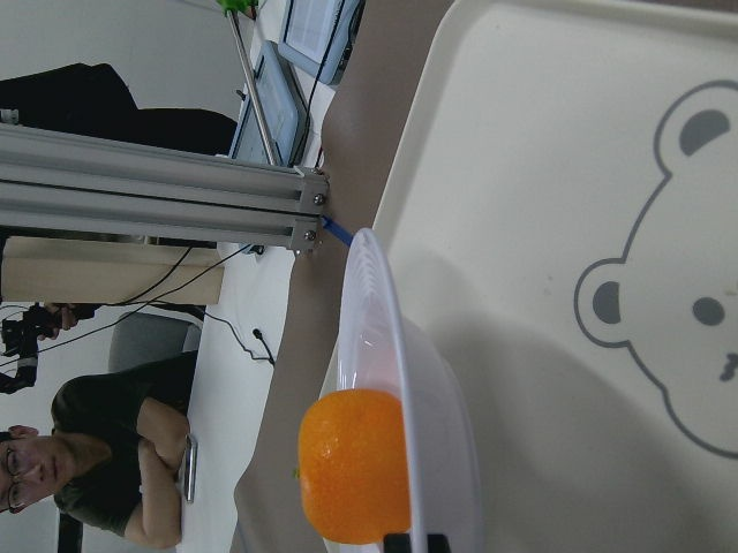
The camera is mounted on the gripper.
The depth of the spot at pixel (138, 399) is 133.5 cm.
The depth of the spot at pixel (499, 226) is 27.1 cm.
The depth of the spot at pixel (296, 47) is 77.7 cm.
